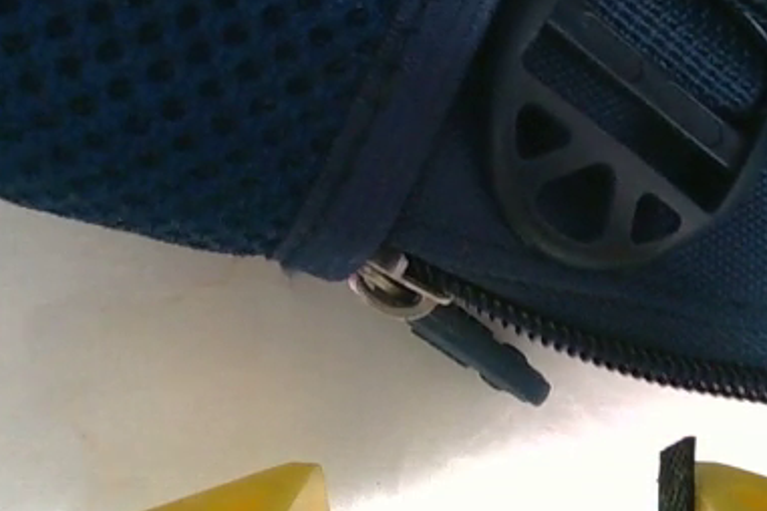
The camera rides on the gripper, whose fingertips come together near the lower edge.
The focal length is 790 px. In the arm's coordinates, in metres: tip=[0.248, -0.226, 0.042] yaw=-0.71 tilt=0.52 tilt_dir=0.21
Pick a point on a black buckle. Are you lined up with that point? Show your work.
Black buckle: at (627, 139)
Where the gripper would land: (447, 432)
Offset right in the image ≈ 0.010 m
Offset up in the image ≈ 0.043 m
Image right, in the arm's axes = (cos(yaw), sin(yaw)) = (cos(-0.71), sin(-0.71)) = (0.758, -0.652)
Image up, in the arm's axes = (-sin(yaw), cos(yaw)) = (0.652, 0.758)
Move = offset right * image right + offset up * image up = 0.010 * (0.758, -0.652) + 0.043 * (0.652, 0.758) = (0.036, 0.026) m
Goal = tip + move = (0.248, -0.226) + (0.036, 0.026) = (0.284, -0.200) m
Distance to move = sqrt(0.036^2 + 0.026^2) = 0.044 m
Lined up (within 0.02 m)? 0.044 >= 0.02, so no
